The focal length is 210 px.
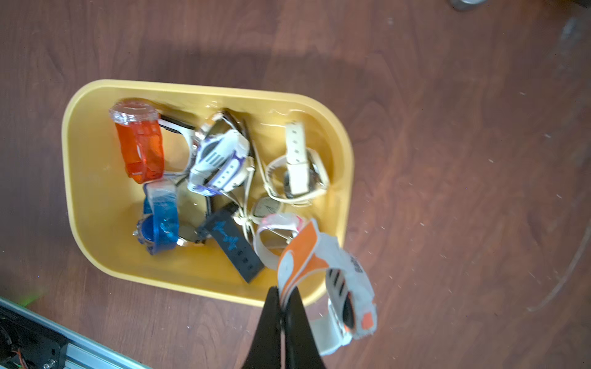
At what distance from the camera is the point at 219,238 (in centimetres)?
17.7

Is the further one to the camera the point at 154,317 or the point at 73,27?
the point at 154,317

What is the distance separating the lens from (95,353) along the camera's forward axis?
300mm

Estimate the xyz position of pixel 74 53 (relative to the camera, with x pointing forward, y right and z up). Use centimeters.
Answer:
(22.8, -23.4, 13.3)

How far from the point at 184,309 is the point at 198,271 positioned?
107mm

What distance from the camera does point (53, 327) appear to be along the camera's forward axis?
0.301 metres

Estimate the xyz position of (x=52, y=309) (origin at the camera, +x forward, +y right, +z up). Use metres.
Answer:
(0.294, -0.333, -0.170)

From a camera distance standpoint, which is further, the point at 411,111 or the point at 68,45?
the point at 68,45

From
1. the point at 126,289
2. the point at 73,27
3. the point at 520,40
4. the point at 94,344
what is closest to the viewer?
the point at 520,40

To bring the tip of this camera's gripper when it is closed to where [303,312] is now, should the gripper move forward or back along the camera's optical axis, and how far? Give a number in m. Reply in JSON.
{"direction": "back", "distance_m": 0.019}

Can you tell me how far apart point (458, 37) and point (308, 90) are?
14.0 cm

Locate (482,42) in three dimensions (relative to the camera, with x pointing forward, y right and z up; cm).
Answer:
(18.4, 17.5, 11.6)

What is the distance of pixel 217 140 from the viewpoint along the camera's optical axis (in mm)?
185

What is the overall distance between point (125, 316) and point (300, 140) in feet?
1.083

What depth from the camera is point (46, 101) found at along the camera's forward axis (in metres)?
0.241

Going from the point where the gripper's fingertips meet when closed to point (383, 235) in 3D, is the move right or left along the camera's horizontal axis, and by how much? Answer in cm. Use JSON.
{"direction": "right", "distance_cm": 10.4}

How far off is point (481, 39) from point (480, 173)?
11.4 cm

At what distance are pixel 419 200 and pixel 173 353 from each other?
14.25 inches

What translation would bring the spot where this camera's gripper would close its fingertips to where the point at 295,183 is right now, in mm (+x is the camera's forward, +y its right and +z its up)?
(78, 7, 50)

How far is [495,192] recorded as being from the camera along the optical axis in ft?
0.671

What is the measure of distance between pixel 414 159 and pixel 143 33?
304mm

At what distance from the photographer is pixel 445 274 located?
224mm

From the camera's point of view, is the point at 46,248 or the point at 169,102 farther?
the point at 46,248

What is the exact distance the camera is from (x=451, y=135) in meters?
0.200

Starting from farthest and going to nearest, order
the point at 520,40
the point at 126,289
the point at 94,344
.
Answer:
the point at 94,344
the point at 126,289
the point at 520,40

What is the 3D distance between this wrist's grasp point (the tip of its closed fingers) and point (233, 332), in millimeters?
225

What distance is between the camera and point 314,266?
8.6 centimetres
